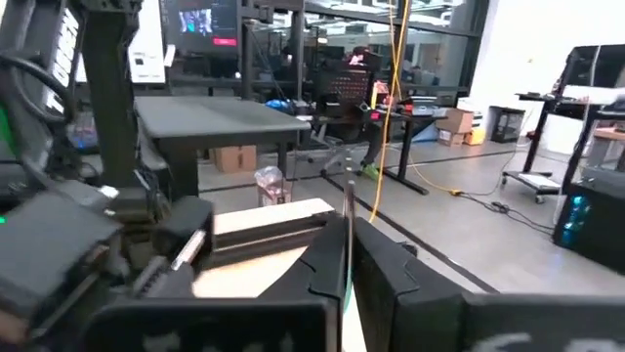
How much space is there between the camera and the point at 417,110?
2.83 meters

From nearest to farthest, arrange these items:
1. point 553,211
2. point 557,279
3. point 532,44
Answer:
point 557,279, point 553,211, point 532,44

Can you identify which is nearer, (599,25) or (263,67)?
(263,67)

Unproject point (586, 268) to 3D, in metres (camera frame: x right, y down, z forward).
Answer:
(1.751, 0.618, 2.053)

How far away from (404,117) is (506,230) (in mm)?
1230

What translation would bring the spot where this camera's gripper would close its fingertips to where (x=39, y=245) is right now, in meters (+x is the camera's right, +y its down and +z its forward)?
(-0.138, 0.014, 0.032)

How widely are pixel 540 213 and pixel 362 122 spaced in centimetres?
183.1

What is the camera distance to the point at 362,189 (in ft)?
9.91

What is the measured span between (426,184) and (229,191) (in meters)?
2.00

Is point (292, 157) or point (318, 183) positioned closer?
point (318, 183)

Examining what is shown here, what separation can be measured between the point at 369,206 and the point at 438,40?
131.26 inches

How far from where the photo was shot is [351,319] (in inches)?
17.08

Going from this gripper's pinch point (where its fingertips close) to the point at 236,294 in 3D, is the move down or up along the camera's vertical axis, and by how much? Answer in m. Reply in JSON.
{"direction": "down", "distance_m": 0.160}

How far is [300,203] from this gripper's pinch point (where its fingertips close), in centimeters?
64.6

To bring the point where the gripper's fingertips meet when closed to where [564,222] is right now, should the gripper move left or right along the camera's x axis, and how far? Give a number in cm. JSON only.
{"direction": "right", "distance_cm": 179.0}

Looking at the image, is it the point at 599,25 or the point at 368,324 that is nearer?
the point at 368,324

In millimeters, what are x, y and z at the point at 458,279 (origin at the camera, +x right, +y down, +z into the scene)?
(822, 621, 1864)

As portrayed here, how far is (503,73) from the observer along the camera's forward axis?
4778 millimetres

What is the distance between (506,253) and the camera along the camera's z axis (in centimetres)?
215.3

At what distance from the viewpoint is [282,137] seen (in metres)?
0.94

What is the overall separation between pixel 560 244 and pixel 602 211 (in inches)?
14.74

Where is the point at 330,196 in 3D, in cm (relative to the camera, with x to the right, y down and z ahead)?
(9.4, 19.4, 284.4)

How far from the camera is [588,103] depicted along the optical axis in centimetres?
260.0

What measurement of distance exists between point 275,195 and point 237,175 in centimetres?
100.9

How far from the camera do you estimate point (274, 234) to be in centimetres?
60.9

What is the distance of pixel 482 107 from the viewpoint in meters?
5.07

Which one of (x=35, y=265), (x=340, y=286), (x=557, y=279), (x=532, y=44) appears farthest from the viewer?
(x=532, y=44)
